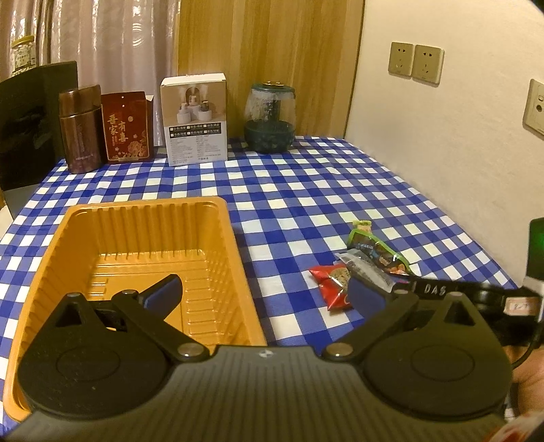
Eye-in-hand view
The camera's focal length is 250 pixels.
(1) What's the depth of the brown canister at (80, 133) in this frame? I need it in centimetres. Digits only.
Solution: 43.0
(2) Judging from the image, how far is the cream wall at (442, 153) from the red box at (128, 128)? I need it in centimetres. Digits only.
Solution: 68.3
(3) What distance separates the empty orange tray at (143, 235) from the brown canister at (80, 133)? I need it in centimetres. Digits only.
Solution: 35.1
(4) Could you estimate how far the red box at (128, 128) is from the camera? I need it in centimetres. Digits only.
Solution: 47.6
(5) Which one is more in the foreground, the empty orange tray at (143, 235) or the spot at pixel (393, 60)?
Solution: empty orange tray at (143, 235)
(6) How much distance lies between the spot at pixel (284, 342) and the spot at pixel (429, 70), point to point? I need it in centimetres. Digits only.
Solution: 58.7
